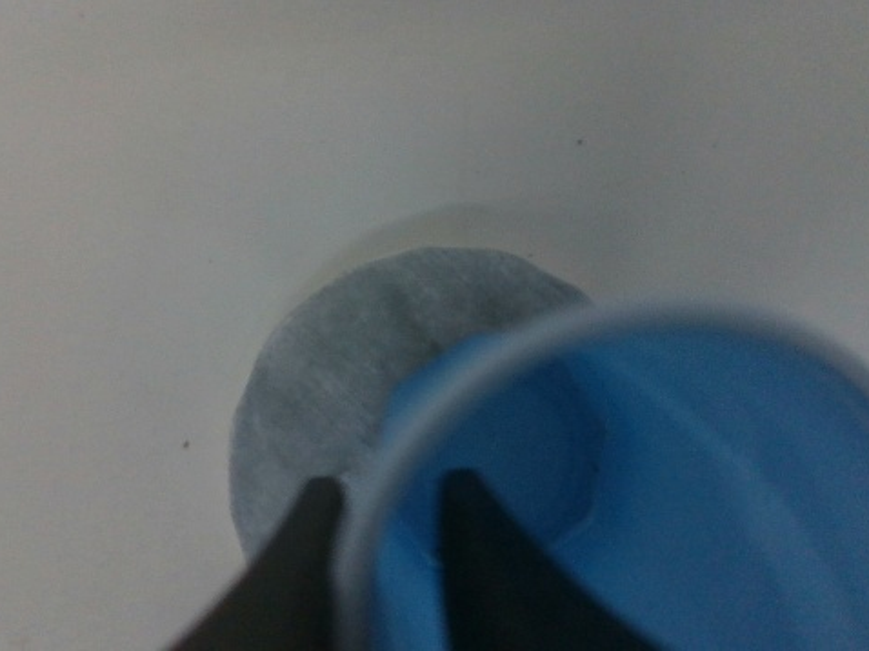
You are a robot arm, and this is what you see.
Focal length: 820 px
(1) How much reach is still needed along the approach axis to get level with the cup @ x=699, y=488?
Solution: Still 1.9 inches.
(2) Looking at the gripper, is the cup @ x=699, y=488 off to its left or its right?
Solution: Right, judging by the image.
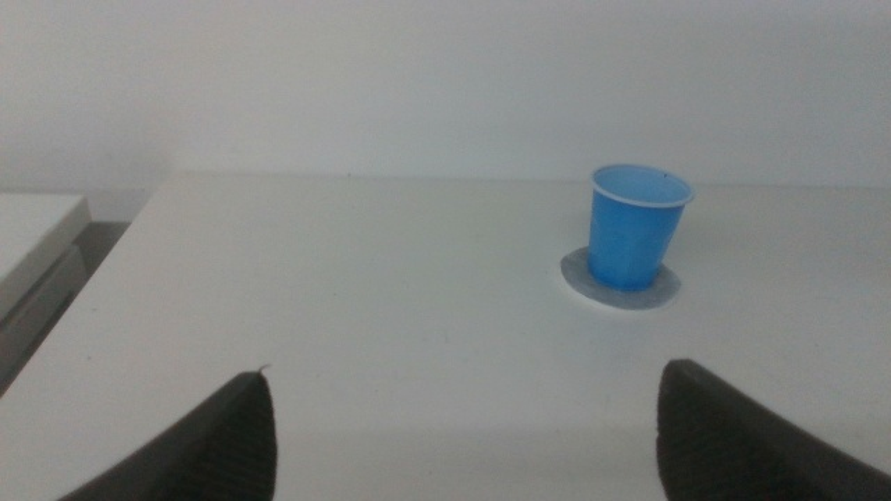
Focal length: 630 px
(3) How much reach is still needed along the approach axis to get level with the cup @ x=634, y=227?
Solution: Still 11.8 inches.
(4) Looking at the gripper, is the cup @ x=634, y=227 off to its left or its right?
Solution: Right, judging by the image.
